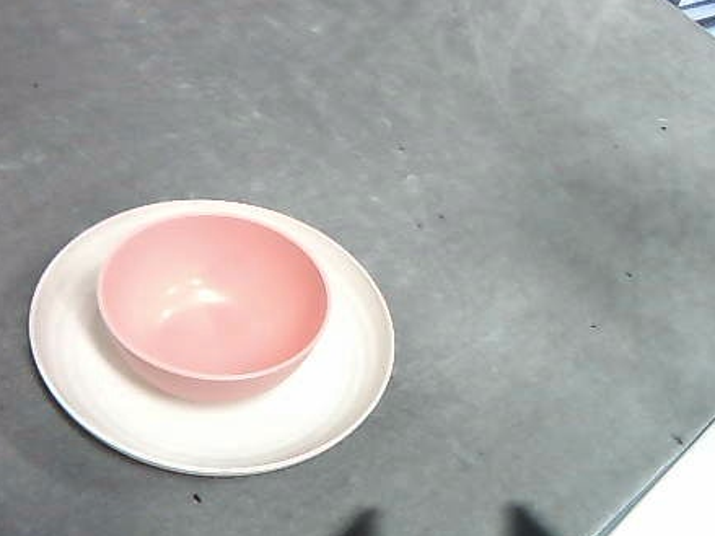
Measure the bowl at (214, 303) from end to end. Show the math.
Real size ~ 12.5 cm
Edges: (100, 308), (326, 308)
Apparent size = 326 - 100 = 226 px
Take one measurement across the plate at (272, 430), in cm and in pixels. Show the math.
Real size ~ 20.5 cm
Edges: (30, 338), (393, 338)
Apparent size = 393 - 30 = 363 px
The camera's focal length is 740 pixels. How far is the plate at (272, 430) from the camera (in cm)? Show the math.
Distance from the camera = focal length * real size / apparent size = 740 * 20.5 / 363 = 41.8 cm
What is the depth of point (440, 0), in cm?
82.5
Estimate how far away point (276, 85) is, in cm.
63.2
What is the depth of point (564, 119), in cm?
74.7
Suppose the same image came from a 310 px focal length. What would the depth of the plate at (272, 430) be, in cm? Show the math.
Distance from the camera = focal length * real size / apparent size = 310 * 20.5 / 363 = 17.5 cm
